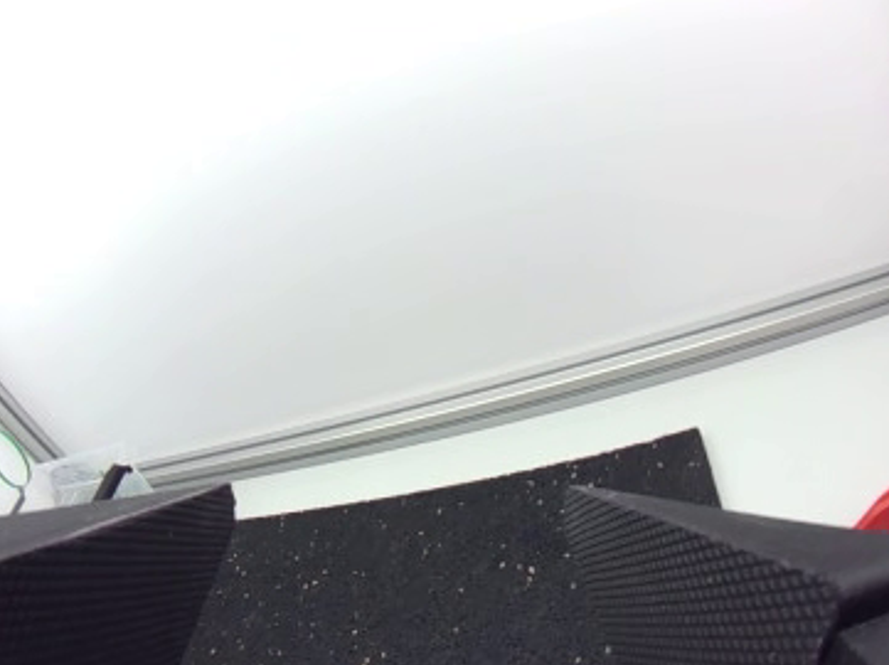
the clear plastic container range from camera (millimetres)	673
